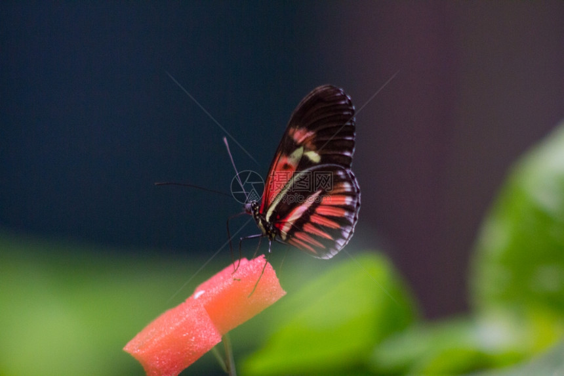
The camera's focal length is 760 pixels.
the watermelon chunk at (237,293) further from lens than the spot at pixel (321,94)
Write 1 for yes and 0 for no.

0

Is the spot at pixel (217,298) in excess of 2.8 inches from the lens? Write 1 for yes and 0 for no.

1

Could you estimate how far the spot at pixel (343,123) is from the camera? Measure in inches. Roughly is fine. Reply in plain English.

The spot at pixel (343,123) appears at a camera distance of 8 inches.

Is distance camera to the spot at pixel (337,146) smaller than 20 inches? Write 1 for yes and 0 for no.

1

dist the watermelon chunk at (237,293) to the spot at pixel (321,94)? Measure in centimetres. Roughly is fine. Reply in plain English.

Measured in 3D, the distance from the watermelon chunk at (237,293) to the spot at pixel (321,94) is 7 centimetres.

